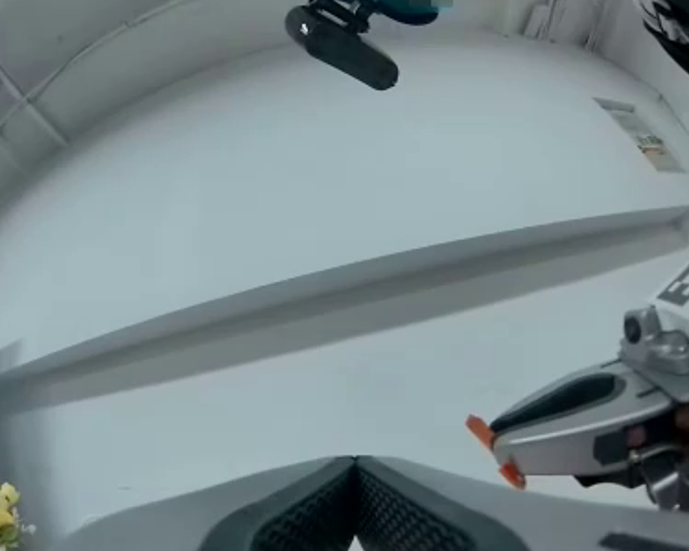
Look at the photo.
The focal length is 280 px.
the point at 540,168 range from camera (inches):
34.7
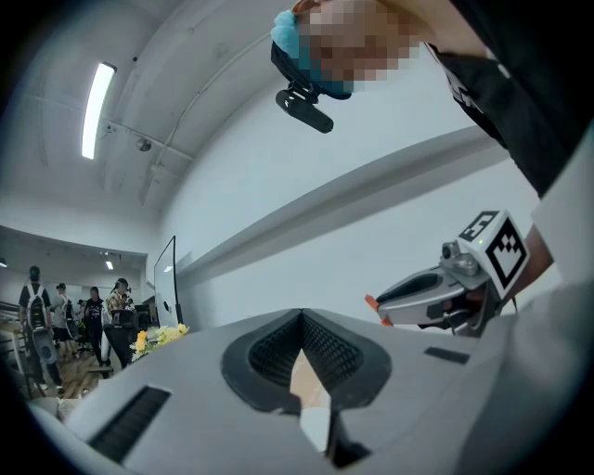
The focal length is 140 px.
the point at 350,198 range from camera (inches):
25.6
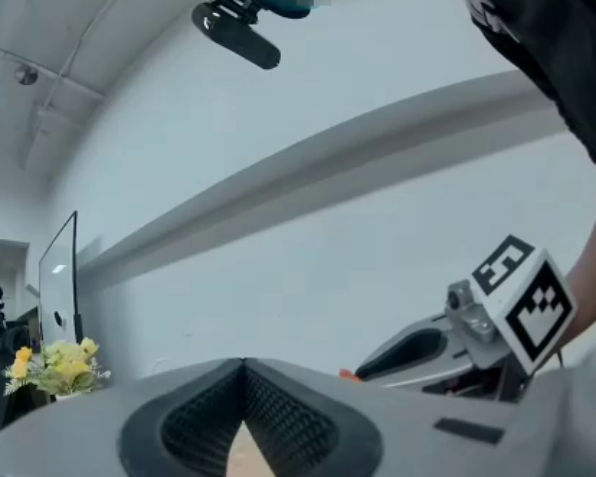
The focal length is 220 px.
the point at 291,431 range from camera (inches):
2.6
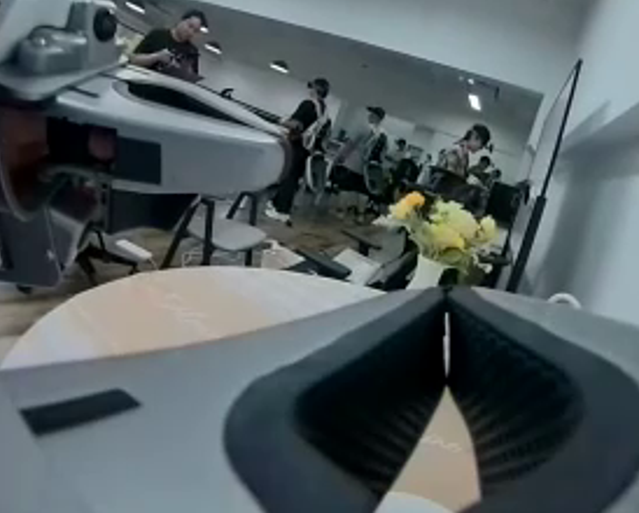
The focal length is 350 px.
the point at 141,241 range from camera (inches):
100.5
